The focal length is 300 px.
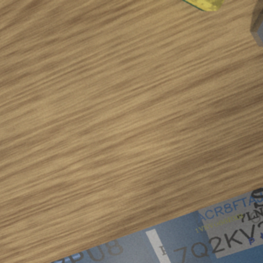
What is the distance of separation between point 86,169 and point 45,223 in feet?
0.195

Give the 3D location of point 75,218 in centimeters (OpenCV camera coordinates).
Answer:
(-4.4, 6.9, 23.5)

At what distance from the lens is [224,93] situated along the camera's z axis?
0.664 ft

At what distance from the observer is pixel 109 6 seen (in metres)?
0.179

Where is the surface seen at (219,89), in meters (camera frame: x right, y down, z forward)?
(0.059, -0.028, 0.201)

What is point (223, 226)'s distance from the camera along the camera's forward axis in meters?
0.244

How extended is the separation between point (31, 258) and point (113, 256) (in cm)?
6.9

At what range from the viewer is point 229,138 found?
215 millimetres

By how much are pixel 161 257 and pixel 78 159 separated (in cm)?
11.4

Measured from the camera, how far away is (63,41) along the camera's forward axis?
0.186 m

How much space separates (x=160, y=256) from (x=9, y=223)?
12.7cm

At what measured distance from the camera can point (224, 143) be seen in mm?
216

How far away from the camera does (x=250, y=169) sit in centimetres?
22.5

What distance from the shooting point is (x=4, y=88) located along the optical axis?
195mm

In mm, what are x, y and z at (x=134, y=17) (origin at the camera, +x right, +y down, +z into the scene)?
(2, -70, 182)

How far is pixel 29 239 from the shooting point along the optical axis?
241 millimetres
